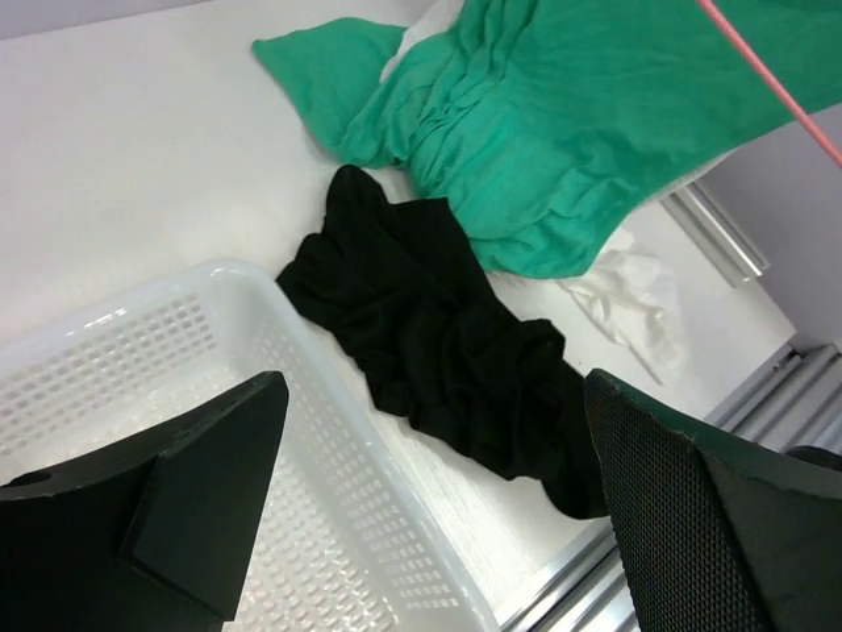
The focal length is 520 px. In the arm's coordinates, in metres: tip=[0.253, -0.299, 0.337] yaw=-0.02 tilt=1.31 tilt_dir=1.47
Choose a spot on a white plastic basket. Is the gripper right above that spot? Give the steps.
White plastic basket: at (351, 556)
Going straight down, the gripper lands at: (332, 490)
Gap right in the picture ≈ 0.022 m
Gap up in the picture ≈ -0.048 m
Picture right, in the arm's axes = (cos(yaw), sin(yaw)) = (cos(-0.02), sin(-0.02)) = (1.000, -0.020)
Picture up, in the arm's axes = (-sin(yaw), cos(yaw)) = (0.020, 1.000)
Move = gap right · picture right + gap up · picture up = 0.022 · (1.000, -0.020) + (-0.048) · (0.020, 1.000) = (0.021, -0.048) m
Target = tip + move = (0.253, -0.299) + (0.021, -0.048) = (0.274, -0.347) m
Distance to move = √(0.021² + (-0.048)²) = 0.052 m
Lined up (within 0.02 m)? 0.052 ≥ 0.02, so no
